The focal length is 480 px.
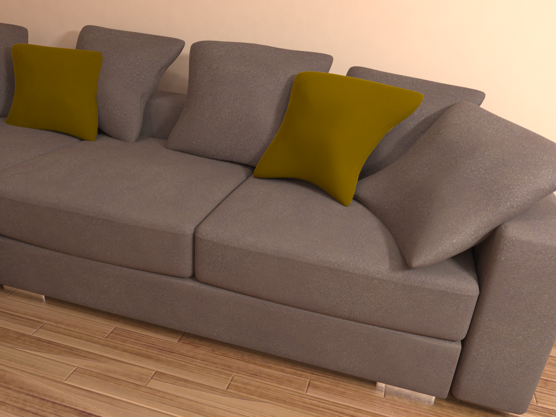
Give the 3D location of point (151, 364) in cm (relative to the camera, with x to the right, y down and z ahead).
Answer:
(-49, 61, 189)

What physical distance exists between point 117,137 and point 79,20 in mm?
1073

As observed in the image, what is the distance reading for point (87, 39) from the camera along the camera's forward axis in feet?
9.18

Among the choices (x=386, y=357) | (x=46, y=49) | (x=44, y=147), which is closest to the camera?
(x=386, y=357)

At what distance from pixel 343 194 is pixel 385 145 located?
35cm

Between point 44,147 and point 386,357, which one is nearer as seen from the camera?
point 386,357

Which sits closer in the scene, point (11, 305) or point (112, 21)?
point (11, 305)

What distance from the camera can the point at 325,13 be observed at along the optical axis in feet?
8.99

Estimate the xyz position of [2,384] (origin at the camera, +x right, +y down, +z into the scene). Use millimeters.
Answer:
(-993, 635, 1735)

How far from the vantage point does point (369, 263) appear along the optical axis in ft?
5.43

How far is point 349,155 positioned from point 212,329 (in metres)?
0.90

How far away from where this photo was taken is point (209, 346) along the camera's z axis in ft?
6.58

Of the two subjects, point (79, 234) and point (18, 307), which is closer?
point (79, 234)

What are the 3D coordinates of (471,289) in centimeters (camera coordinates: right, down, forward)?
(63, 26, 158)

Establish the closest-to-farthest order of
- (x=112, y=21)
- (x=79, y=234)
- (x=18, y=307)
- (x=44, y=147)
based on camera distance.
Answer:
(x=79, y=234)
(x=18, y=307)
(x=44, y=147)
(x=112, y=21)

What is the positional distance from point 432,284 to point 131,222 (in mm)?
1120

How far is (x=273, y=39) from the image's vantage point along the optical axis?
2.87 metres

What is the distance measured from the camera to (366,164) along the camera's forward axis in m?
2.21

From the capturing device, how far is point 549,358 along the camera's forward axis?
6.93 ft

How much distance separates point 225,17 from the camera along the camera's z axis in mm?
2902

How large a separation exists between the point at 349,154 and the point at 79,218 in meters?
1.11

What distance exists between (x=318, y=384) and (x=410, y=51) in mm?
1858

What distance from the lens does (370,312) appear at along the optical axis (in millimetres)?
1699
